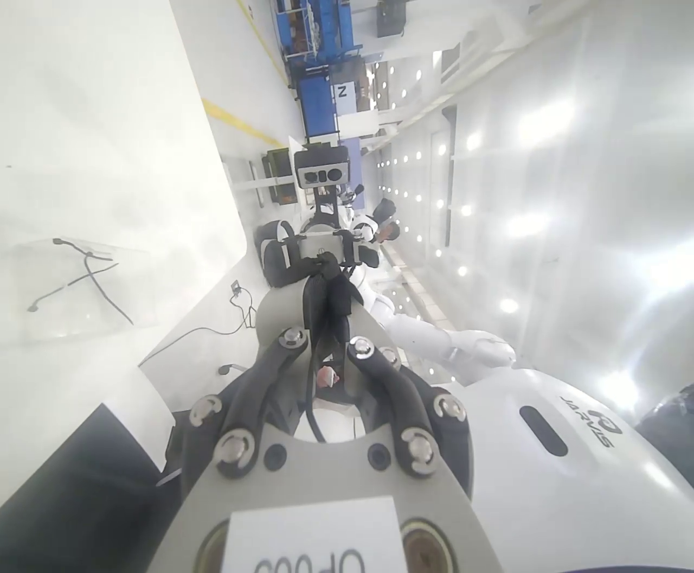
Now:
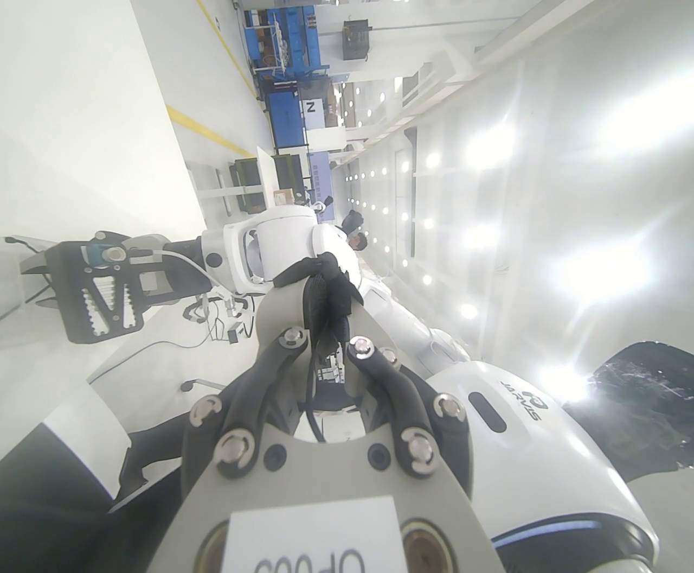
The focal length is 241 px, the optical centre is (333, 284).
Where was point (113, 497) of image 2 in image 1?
[160, 470]
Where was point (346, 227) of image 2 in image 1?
[378, 216]
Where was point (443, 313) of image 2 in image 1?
[479, 308]
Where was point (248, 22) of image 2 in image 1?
[280, 7]
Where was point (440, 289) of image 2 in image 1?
[477, 281]
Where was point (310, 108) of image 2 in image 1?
[341, 93]
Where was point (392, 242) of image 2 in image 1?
[425, 231]
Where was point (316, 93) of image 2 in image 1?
[348, 76]
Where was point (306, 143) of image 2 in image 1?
[336, 130]
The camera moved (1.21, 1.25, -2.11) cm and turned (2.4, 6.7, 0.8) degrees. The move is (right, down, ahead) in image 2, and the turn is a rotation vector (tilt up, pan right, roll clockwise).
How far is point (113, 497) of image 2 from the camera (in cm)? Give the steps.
Match in image 1: (160, 470)
Lens distortion: small
Corrected for the turn = (160, 470) rotated by (-2.4, -6.7, -0.8) degrees = (109, 510)
Disparity in y = 510 - 497 = 13 px
Pixels from centre = 510 - 284 = 226 px
Depth = (focal length × move down - pixels from centre × move ahead) / disparity = (241 × 1.25 - 226 × (-2.11)) / 13 = (301.25 - (-476.86)) / 13 = 778.11 / 13 = 59.9 cm
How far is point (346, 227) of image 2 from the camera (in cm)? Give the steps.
Match in image 1: (378, 216)
Lens distortion: small
Corrected for the turn = (378, 216) rotated by (-2.4, -6.7, -0.8) degrees = (348, 227)
Disparity in x = 348 - 346 = 2 px, too small to triangulate
Estimated depth ≈ 249.7 cm
